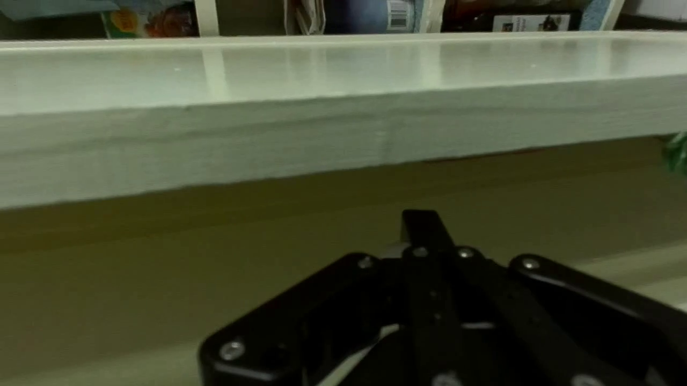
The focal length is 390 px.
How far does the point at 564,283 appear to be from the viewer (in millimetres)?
110

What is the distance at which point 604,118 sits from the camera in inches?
5.30

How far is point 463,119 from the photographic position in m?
0.119

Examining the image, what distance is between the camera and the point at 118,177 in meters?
0.099

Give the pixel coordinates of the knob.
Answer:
(677, 152)

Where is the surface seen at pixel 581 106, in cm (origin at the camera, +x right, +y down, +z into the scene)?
(7.7, -2.9, 12.9)

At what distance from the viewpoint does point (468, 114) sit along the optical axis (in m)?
0.119

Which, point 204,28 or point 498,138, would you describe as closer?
point 498,138

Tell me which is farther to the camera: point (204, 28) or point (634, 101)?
point (204, 28)

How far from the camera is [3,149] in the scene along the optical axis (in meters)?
0.090

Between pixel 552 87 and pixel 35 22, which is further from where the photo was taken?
pixel 35 22

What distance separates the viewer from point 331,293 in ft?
0.343

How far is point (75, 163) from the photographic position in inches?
3.75

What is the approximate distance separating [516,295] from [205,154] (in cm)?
8.7

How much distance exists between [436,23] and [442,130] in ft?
1.543

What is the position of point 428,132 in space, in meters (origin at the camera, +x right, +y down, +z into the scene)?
(0.025, -0.018, 0.117)

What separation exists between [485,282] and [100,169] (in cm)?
10.3

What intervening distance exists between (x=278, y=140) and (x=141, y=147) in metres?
0.034
